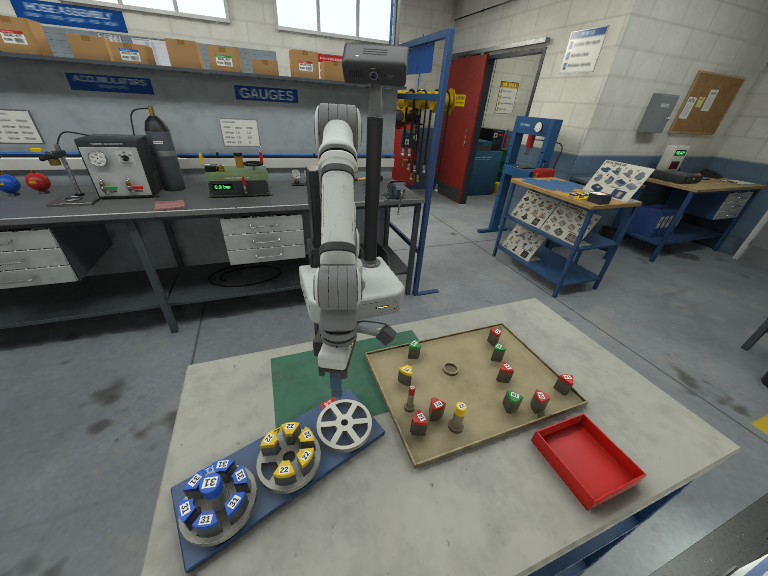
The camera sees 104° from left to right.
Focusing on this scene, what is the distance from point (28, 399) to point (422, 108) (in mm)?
3017

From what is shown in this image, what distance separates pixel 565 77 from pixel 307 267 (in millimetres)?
3776

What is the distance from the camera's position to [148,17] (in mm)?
3642

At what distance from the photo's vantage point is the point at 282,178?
245.1 centimetres

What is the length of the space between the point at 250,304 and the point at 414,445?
2.188 m

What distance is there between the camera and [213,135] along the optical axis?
84.56 inches

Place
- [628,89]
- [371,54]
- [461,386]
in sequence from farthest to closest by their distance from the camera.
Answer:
1. [628,89]
2. [371,54]
3. [461,386]

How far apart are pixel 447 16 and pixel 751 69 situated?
389.4 cm

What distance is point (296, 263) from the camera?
2636 millimetres

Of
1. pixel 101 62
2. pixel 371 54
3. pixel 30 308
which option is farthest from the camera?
pixel 30 308

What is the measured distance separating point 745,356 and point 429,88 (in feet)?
17.302

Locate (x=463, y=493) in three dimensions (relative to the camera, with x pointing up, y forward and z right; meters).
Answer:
(-0.379, 0.553, 0.147)

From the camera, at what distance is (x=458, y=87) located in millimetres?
4835

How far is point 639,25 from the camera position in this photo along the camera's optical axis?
2712 mm

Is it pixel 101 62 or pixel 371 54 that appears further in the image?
pixel 101 62

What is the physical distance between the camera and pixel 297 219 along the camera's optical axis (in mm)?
2005

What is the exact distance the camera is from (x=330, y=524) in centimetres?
50.1

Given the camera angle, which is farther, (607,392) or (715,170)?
(715,170)

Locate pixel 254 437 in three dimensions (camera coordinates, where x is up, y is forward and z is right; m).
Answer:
(-0.309, 0.620, -0.267)

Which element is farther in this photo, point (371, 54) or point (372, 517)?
point (371, 54)

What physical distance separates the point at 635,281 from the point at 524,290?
53.59 inches

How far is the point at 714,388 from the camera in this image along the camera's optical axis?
1.983m

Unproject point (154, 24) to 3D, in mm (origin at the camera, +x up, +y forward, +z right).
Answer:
(3238, 3688, -2821)
